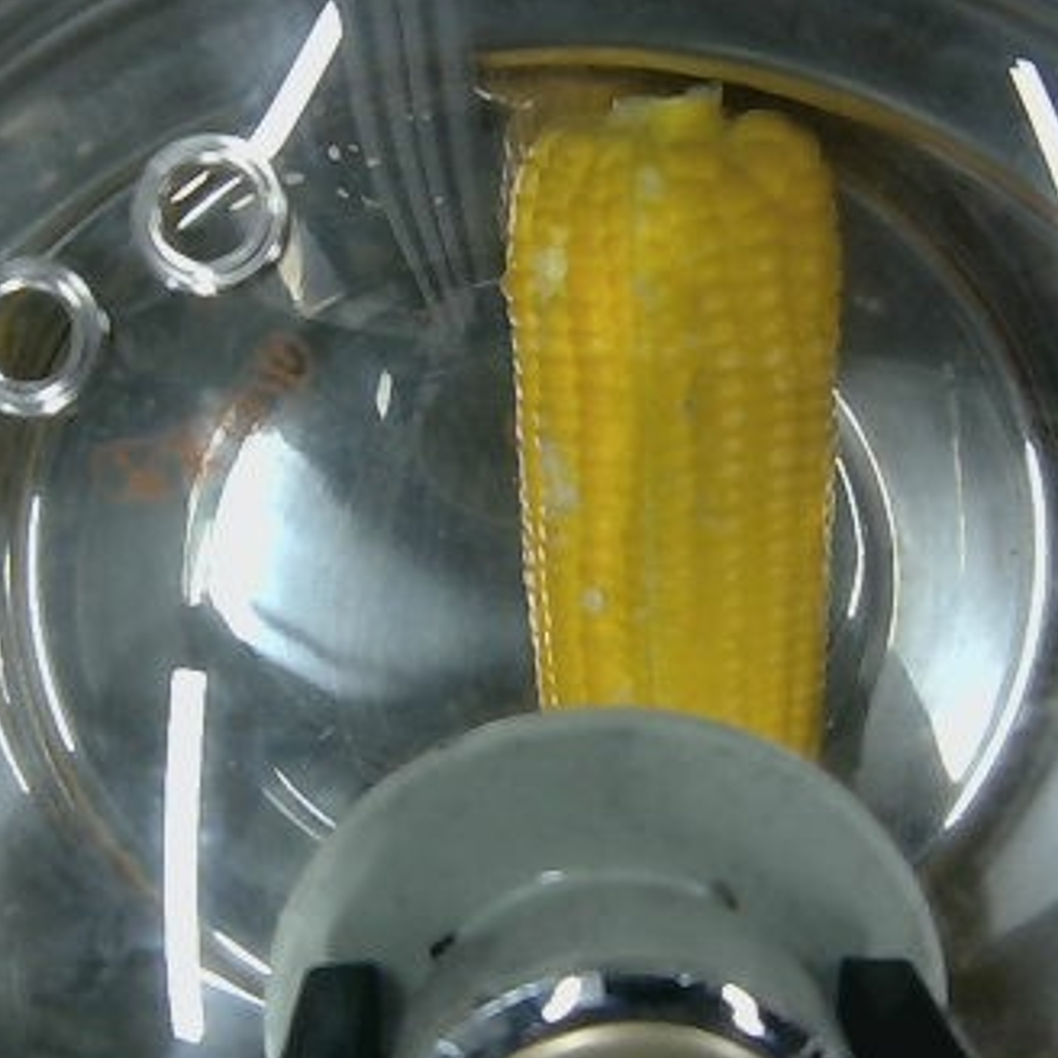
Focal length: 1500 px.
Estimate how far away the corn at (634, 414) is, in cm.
22.8
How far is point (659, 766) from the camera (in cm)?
15.2
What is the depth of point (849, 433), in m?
0.276
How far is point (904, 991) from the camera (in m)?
0.144
